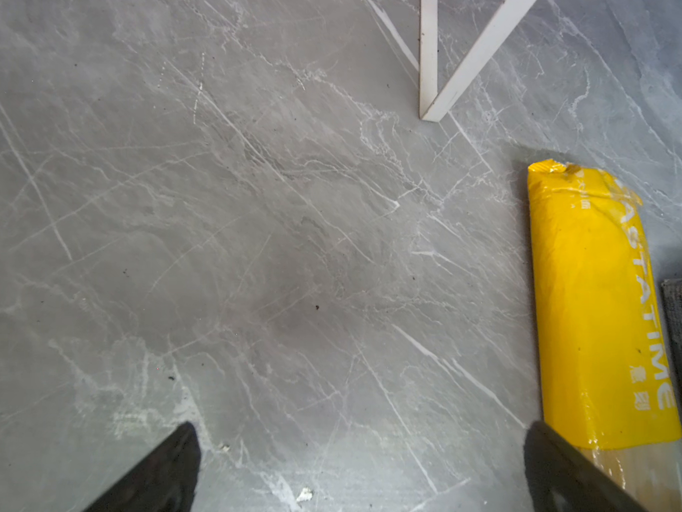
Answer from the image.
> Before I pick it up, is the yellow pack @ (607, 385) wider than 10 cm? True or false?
false
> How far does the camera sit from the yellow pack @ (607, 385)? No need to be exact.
approx. 19 cm
